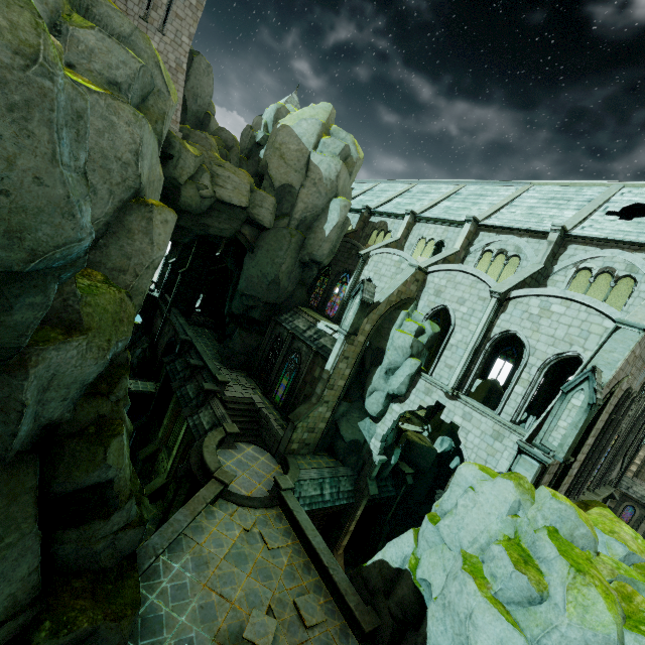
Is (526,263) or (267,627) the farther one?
(526,263)

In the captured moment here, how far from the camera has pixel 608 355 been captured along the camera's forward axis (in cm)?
1279

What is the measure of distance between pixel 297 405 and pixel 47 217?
20.0 m

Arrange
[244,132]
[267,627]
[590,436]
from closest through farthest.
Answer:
[267,627], [590,436], [244,132]

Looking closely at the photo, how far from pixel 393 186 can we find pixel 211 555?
3733 centimetres

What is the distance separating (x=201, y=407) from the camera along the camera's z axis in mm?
23312

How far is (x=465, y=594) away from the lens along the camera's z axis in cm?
978

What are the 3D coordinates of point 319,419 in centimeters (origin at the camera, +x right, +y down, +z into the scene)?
(-17, 657, 2180)

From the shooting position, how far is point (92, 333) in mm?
8859

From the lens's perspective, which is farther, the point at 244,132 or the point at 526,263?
the point at 244,132

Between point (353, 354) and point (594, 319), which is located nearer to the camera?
point (594, 319)

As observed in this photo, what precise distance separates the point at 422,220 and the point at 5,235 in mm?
27857

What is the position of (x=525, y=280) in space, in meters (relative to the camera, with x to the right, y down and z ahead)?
(11.92, -2.46, 18.94)

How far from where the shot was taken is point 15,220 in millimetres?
4801

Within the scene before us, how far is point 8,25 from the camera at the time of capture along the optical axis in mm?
3920

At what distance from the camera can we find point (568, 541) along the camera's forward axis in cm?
1026

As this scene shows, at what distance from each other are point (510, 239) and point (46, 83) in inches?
972

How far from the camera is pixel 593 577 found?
8898 mm

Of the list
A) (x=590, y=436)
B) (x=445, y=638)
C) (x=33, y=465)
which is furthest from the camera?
(x=590, y=436)

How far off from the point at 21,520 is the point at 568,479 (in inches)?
813

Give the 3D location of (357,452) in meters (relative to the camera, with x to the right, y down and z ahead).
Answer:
(2.48, 9.23, 22.98)

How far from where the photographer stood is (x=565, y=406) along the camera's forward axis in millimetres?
11414

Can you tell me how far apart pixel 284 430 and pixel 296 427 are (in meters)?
1.88
